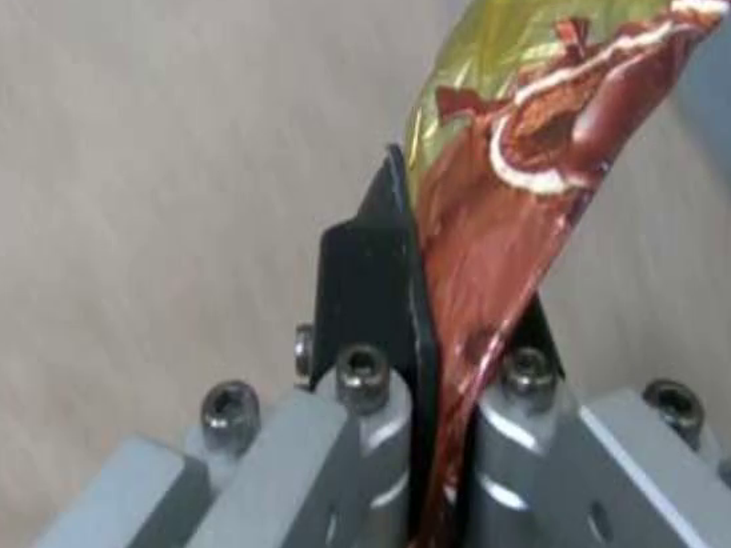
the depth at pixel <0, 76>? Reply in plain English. In this image, the depth of pixel <0, 76> is roughly 511 mm.
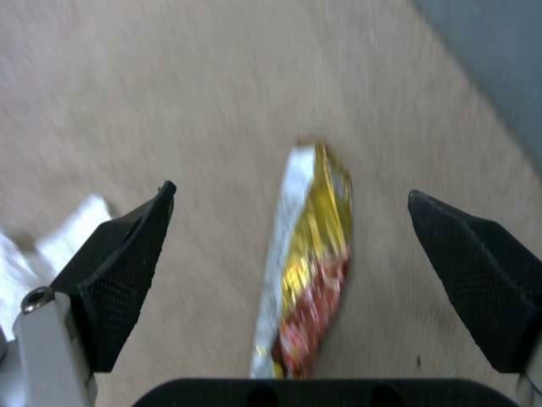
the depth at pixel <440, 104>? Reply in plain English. In this image, the depth of pixel <440, 104> is roughly 227 mm.
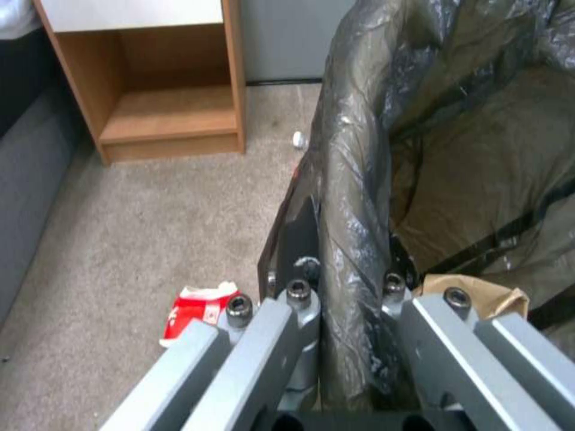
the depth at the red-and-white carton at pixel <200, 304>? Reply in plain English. In this image, the depth of the red-and-white carton at pixel <200, 304> is roughly 513 mm.
